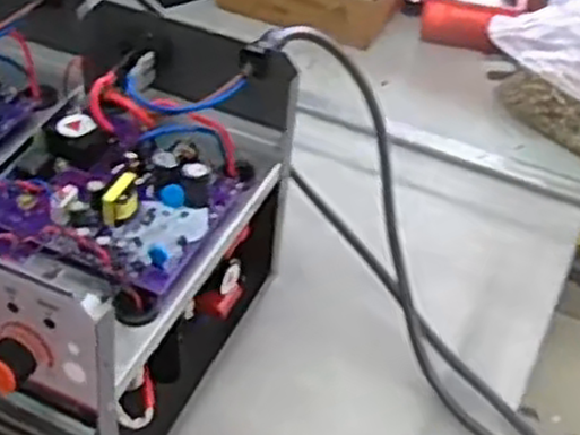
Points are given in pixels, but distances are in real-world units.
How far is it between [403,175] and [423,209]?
42mm

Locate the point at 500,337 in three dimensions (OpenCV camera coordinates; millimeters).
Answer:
(148, 85, 634)

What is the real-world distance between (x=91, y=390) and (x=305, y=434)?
203 mm

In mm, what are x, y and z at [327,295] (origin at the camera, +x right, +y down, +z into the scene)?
(26, 57, 636)

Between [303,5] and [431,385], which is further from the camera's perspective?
[303,5]

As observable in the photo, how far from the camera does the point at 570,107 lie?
774 millimetres

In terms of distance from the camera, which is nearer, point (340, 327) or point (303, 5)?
point (340, 327)

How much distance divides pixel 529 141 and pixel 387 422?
0.328 meters

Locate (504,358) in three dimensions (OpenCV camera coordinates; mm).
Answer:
(148, 98, 620)

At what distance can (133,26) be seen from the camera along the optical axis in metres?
0.553

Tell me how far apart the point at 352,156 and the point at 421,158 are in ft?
0.192

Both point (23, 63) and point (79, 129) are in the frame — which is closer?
point (79, 129)

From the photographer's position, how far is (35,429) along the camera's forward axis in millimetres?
432

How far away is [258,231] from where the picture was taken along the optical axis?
1.946ft

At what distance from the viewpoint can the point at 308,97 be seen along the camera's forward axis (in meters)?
0.806

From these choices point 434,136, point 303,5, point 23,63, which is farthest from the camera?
point 303,5

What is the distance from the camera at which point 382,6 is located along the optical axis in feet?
2.986

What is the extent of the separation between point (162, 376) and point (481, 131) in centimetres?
39.2

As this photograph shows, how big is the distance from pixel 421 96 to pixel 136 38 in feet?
1.161

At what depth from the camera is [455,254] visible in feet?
2.251

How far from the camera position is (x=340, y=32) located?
876mm

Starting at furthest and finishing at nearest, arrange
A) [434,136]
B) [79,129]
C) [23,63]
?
[434,136], [23,63], [79,129]

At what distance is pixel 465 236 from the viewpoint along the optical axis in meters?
0.699
